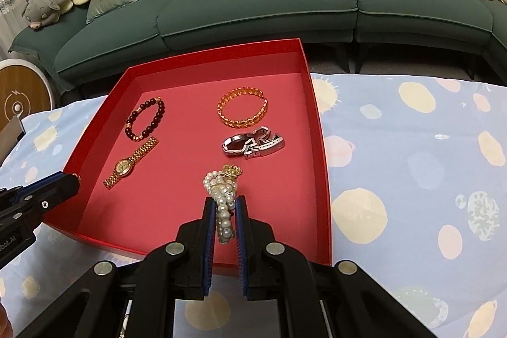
Suppose the gold watch located at (130, 163) stays put and the silver watch located at (253, 142) gets nudged away from it. Seen from the camera, does the silver watch located at (253, 142) slide left or right? Right.
To guide a person at the camera from the silver watch located at (253, 142) to the gold watch located at (130, 163), do I say go left or right? Left.
